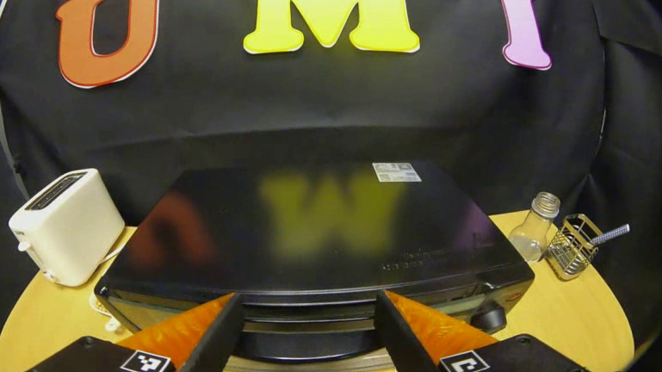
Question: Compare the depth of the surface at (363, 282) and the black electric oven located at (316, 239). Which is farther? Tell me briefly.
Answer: the black electric oven located at (316, 239)

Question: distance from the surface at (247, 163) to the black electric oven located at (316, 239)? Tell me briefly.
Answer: Roughly 39.1 cm.

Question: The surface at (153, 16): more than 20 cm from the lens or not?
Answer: Yes.

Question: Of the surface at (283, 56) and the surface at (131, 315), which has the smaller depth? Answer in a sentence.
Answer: The surface at (131, 315) is in front.

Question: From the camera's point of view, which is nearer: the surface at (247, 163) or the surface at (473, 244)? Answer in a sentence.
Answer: The surface at (473, 244) is closest.

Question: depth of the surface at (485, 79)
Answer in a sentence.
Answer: Its depth is about 50.3 cm.

